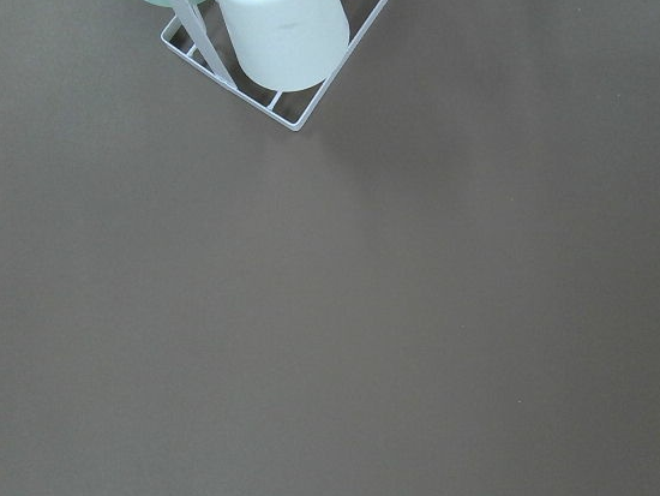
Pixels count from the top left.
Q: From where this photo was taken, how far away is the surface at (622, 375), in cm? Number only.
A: 41.3
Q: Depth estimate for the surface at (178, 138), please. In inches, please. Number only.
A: 17.7
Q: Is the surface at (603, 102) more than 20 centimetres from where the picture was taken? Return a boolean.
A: True
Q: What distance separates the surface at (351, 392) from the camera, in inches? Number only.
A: 16.7
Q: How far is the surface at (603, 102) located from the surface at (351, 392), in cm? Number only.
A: 29.9
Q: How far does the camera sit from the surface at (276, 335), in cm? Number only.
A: 43.0
